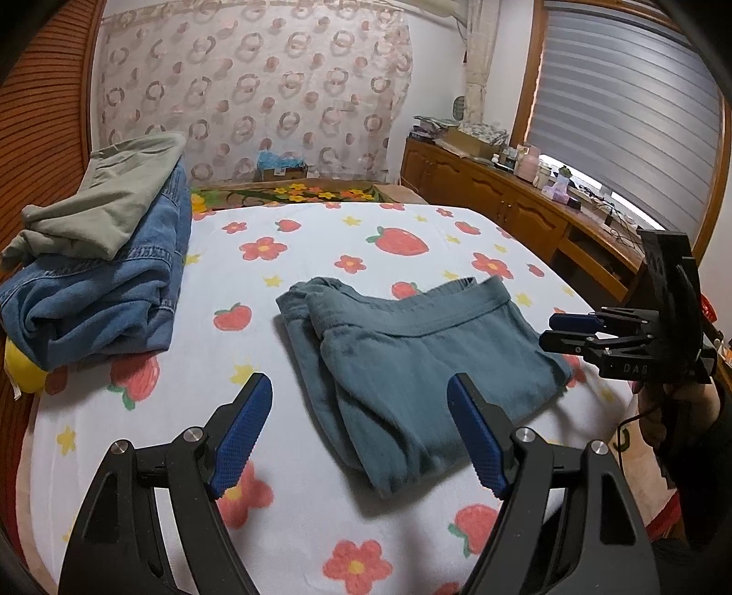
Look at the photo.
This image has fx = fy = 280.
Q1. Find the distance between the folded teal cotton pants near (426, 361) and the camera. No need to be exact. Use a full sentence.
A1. The folded teal cotton pants near (426, 361) are at a depth of 7 in.

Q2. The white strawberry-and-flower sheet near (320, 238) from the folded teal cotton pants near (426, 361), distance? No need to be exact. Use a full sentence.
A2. The vector from the white strawberry-and-flower sheet near (320, 238) to the folded teal cotton pants near (426, 361) has a length of 9 in.

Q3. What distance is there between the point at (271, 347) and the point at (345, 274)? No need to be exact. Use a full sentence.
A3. The point at (271, 347) and the point at (345, 274) are 5 in apart.

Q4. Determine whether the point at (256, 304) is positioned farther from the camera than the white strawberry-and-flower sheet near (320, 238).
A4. no

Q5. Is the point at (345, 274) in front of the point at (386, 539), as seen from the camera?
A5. no

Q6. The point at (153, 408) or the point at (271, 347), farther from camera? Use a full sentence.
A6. From the camera's viewpoint, the farther of the point at (153, 408) and the point at (271, 347) is the point at (271, 347).

